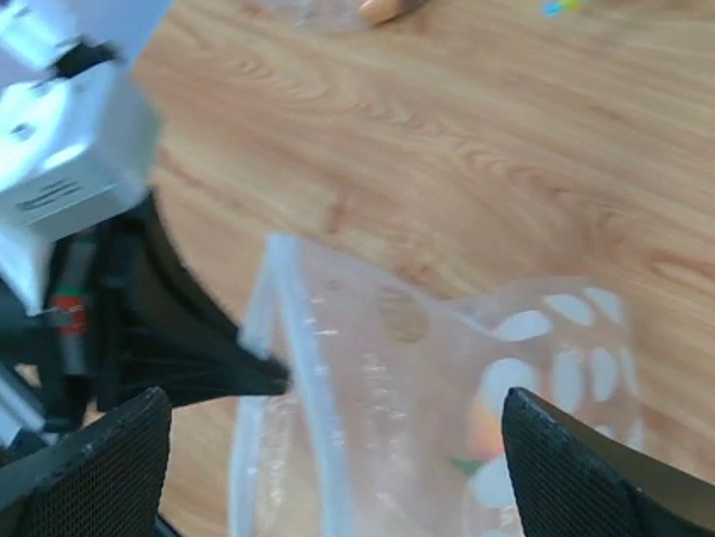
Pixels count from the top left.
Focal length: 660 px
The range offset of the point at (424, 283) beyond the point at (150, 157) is thirty centimetres.
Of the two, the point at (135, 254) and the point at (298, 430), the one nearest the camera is the point at (135, 254).
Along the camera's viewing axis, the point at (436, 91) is fifty-five centimetres out.
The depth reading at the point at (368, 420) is twenty-five centimetres.
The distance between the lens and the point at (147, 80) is sixty-nine centimetres.
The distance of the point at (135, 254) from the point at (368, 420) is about eleven centimetres.
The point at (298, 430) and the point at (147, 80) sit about fifty centimetres from each other.
